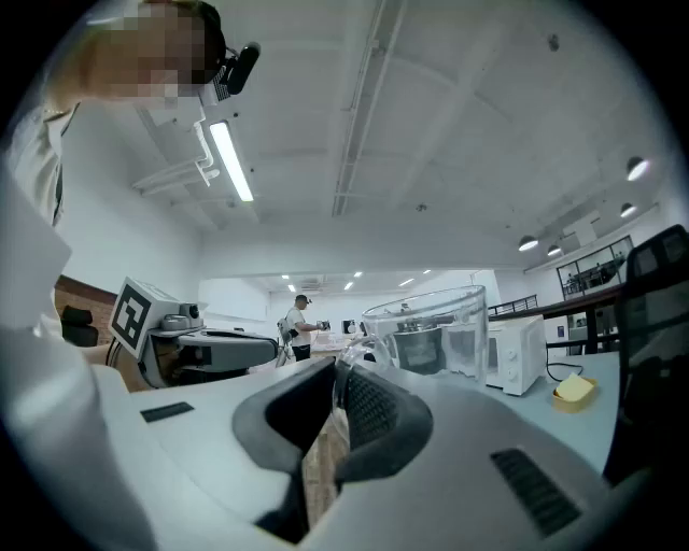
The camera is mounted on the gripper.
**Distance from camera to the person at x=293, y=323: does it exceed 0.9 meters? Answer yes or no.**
yes

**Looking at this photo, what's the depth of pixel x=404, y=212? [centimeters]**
354.0 centimeters

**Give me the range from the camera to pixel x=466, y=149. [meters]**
1.973 meters

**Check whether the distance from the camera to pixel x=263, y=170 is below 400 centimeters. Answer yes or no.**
yes

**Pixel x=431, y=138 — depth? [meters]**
1.897 meters

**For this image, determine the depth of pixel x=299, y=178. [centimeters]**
238.0 centimeters

